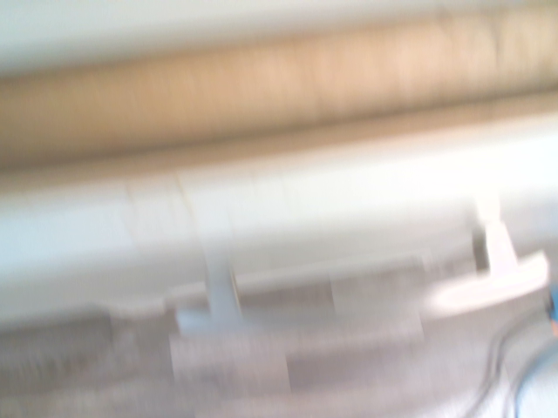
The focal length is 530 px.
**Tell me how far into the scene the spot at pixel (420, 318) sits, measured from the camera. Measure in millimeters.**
Approximately 918 millimeters

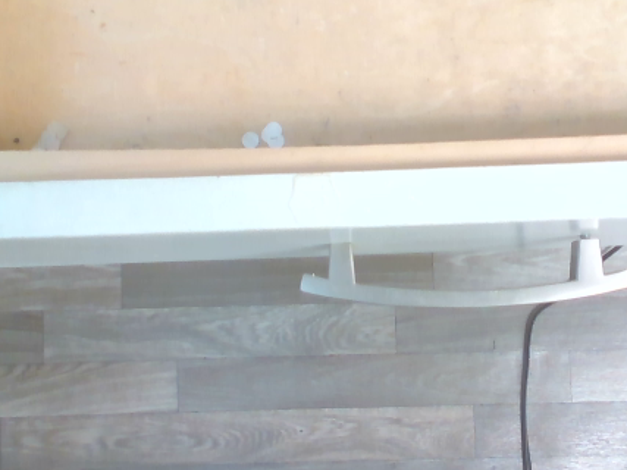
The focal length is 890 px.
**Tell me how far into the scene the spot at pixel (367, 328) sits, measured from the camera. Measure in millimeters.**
Approximately 1074 millimeters

